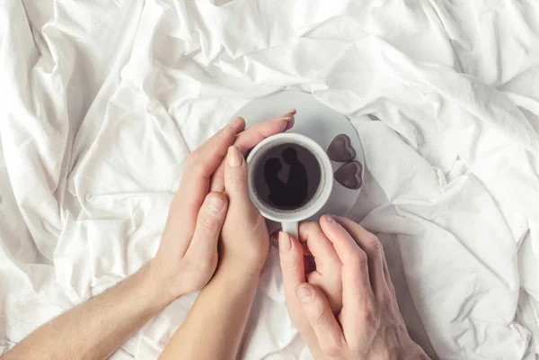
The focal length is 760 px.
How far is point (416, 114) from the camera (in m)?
0.777
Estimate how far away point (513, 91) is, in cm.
77.6
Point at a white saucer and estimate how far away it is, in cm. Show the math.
Pixel: (313, 129)
Edge pixels: (277, 93), (356, 199)
Size in pixels = sqrt((356 - 277)**2 + (199 - 93)**2) = 132 px
Physical size ~ 13.8 cm
Distance from the camera = focal length * physical size / size in pixels = 760 * 13.8 / 132 = 79.5 cm
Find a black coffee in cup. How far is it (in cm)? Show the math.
Pixel: (287, 176)
Edge pixels: (261, 201), (312, 153)
Size in pixels = sqrt((312 - 261)**2 + (201 - 153)**2) = 70 px
Physical size ~ 6.8 cm
Distance from the camera = focal length * physical size / size in pixels = 760 * 6.8 / 70 = 73.8 cm
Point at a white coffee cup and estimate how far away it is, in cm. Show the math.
Pixel: (315, 199)
Edge pixels: (284, 133), (296, 238)
Size in pixels = sqrt((296 - 284)**2 + (238 - 133)**2) = 106 px
Physical size ~ 10.0 cm
Distance from the camera = focal length * physical size / size in pixels = 760 * 10.0 / 106 = 71.7 cm
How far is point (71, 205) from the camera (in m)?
0.822
